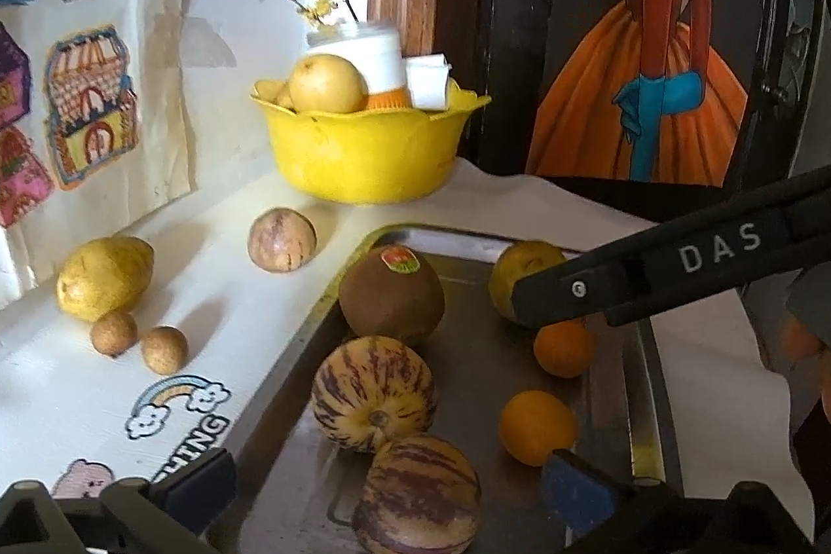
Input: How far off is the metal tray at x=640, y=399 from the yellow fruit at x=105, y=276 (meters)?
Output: 0.317
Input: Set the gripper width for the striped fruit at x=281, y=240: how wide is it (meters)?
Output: 0.049
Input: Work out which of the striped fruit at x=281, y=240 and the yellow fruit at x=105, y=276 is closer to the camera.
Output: yellow fruit
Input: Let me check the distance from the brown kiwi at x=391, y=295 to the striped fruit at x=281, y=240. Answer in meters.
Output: 0.109
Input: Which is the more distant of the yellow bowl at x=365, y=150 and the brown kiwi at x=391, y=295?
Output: yellow bowl
